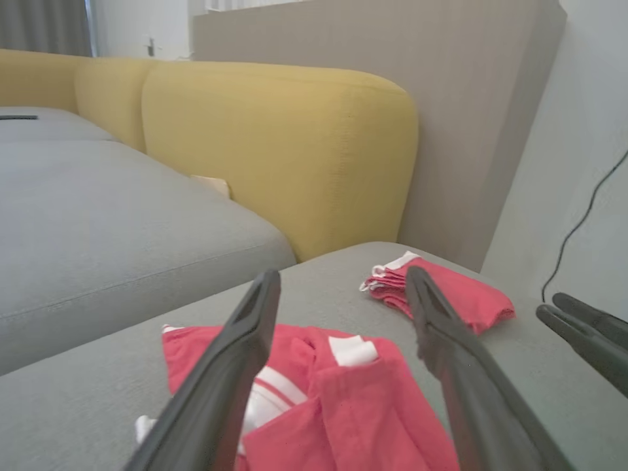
> Depth reading at the point at (270,27)? Use centimetres.
Its depth is about 117.0 cm.
> How far is the point at (116,138) from the point at (106,252)? Use centimetres.
I get 125.5 cm.
> Depth check: which is nearer the camera, the point at (106,252) or the point at (553,324)?
Pretty sure it's the point at (553,324).
> The point at (464,373) and the point at (66,262): which of them is farther from the lens?
I think the point at (66,262).
> Could you check if the point at (277,398) is closer to the camera than 10 cm?
No
> Let me know the depth of the point at (116,138). Use centimetres.
The camera is 153.8 cm from the point at (116,138).
> The point at (464,373) is how far from the point at (553,324)? Use centimetres.
roughly 16.2 cm
